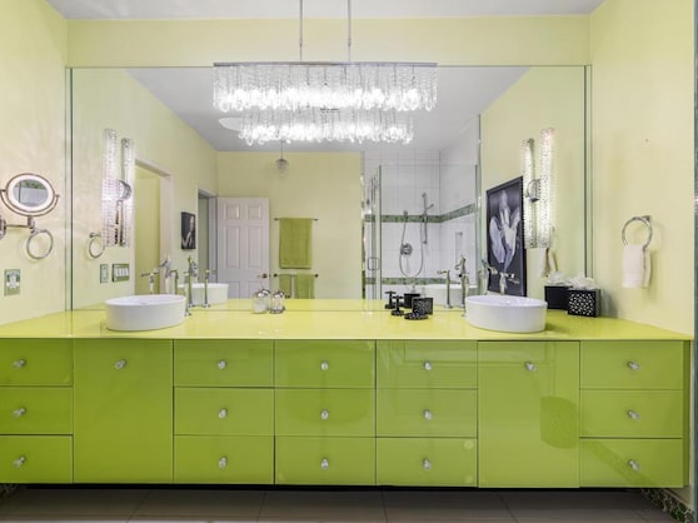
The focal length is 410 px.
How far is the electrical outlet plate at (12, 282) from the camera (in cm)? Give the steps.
Opposite edges: (12, 269), (12, 295)
Physical size ≈ 13.1 cm
Apparent size = 295 - 269 = 26 px
Depth = focal length × physical size / apparent size = 410 × 13.1 / 26 = 206.6 cm
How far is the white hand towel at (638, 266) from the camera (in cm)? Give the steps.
Opposite edges: (636, 244), (636, 288)
Physical size ≈ 20.5 cm
Apparent size = 288 - 244 = 44 px
Depth = focal length × physical size / apparent size = 410 × 20.5 / 44 = 191.0 cm
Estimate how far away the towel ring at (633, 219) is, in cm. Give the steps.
Opposite edges: (644, 214), (644, 247)
Physical size ≈ 15.4 cm
Apparent size = 247 - 214 = 33 px
Depth = focal length × physical size / apparent size = 410 × 15.4 / 33 = 191.3 cm
